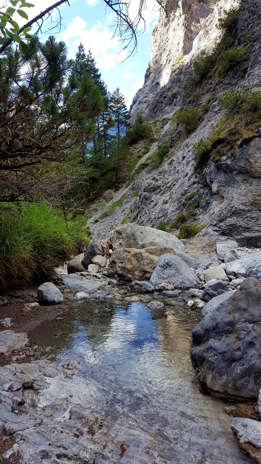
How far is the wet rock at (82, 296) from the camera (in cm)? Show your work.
Edges: (74, 297), (89, 295)
Real size ≈ 35.6 cm
Size in pixels = √((89 - 74)² + (297 - 295)²) = 15 px
Focal length ≈ 250 px
Depth = focal length · real size / size in pixels = 250 · 35.6 / 15 = 593.3 cm
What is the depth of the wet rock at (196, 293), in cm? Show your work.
Edges: (188, 290), (202, 295)
Real size ≈ 35.7 cm
Size in pixels = √((202 - 188)² + (295 - 290)²) = 15 px
Depth = focal length · real size / size in pixels = 250 · 35.7 / 15 = 595.0 cm
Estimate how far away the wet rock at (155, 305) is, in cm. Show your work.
Edges: (146, 305), (164, 305)
Real size ≈ 39.7 cm
Size in pixels = 164 - 146 = 18 px
Depth = focal length · real size / size in pixels = 250 · 39.7 / 18 = 551.4 cm
